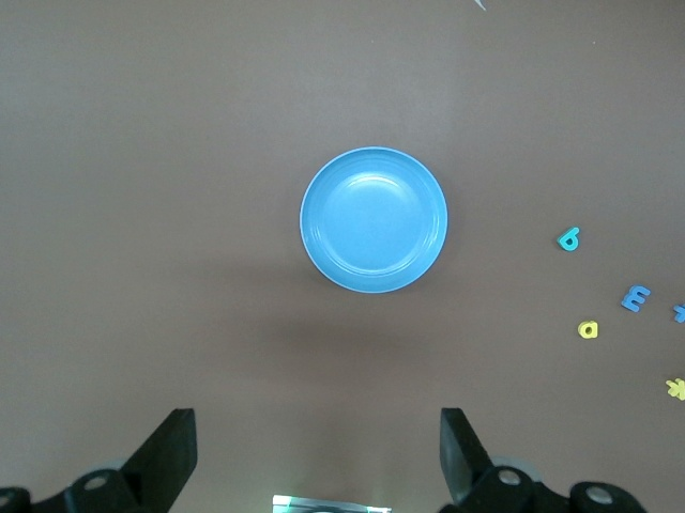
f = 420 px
Lining up the fingers on the blue plate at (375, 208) means moving them 5 centimeters right and 10 centimeters up.
The approach depth from the fingertips to the blue plate is about 42 centimeters.
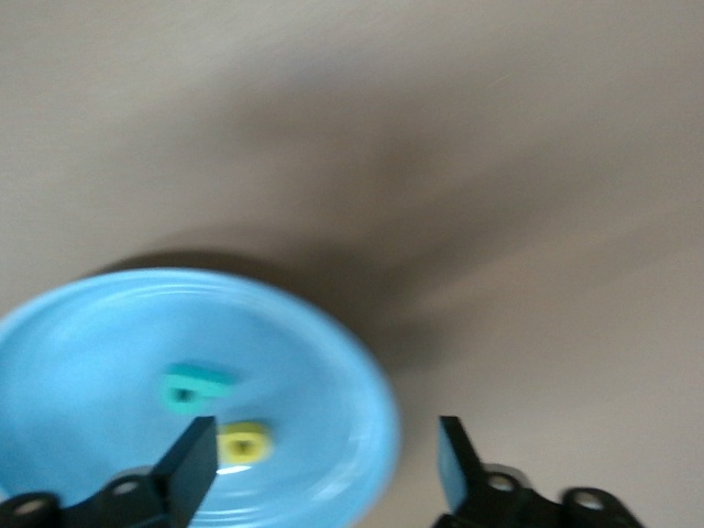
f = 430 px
Lining up the fingers on the blue plate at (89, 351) means moving them 11 centimeters left and 2 centimeters up.
The approach depth from the fingertips to the blue plate is about 4 centimeters.
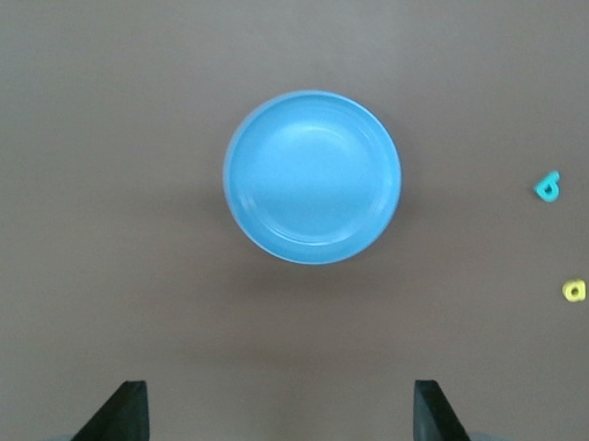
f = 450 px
Lining up the fingers on the blue plate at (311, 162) means moving them 1 centimeter right and 10 centimeters up.
The approach depth from the fingertips to the blue plate is about 37 centimeters.
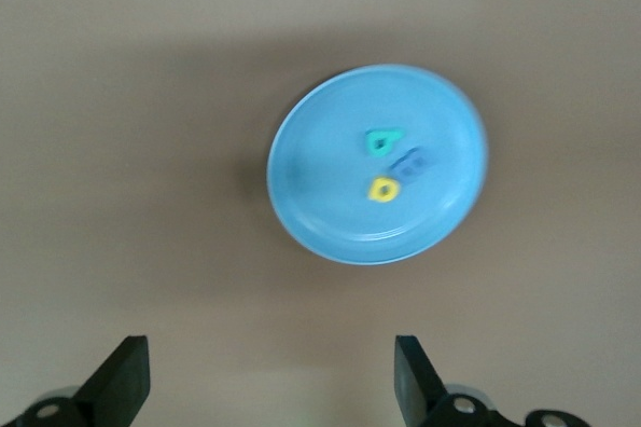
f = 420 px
Lining up the fingers on the blue plate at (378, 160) means moving them 8 centimeters right and 7 centimeters up.
The approach depth from the fingertips to the blue plate is about 23 centimeters.
